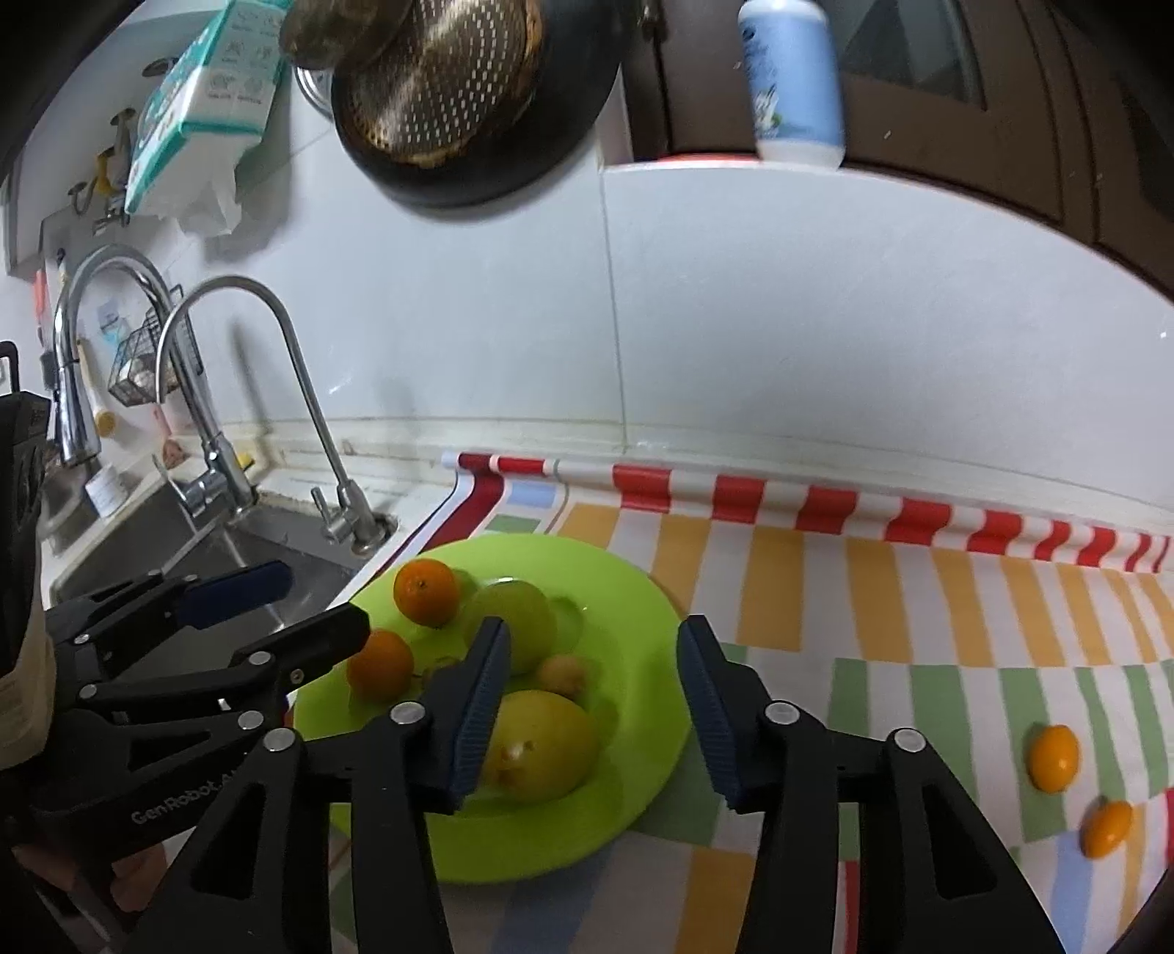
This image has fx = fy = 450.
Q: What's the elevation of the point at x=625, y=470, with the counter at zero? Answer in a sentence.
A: Relative to the counter, the height of the point at x=625, y=470 is 39 mm.
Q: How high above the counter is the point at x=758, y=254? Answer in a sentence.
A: The point at x=758, y=254 is 187 mm above the counter.
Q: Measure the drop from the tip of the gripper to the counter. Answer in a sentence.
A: The tool tip's height over the counter is 103 mm.
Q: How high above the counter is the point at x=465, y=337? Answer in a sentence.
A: The point at x=465, y=337 is 134 mm above the counter.
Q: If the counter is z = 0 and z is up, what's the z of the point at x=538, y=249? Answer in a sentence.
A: Relative to the counter, the height of the point at x=538, y=249 is 195 mm.
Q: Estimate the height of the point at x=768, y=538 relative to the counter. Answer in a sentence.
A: The point at x=768, y=538 is 0 mm above the counter.
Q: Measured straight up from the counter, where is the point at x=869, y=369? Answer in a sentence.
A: The point at x=869, y=369 is 119 mm above the counter.
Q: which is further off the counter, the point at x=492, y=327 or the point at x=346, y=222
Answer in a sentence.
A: Of the point at x=492, y=327 and the point at x=346, y=222, the point at x=346, y=222 is higher.
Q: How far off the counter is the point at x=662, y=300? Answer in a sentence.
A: Measured up from the counter, the point at x=662, y=300 is at 154 mm.
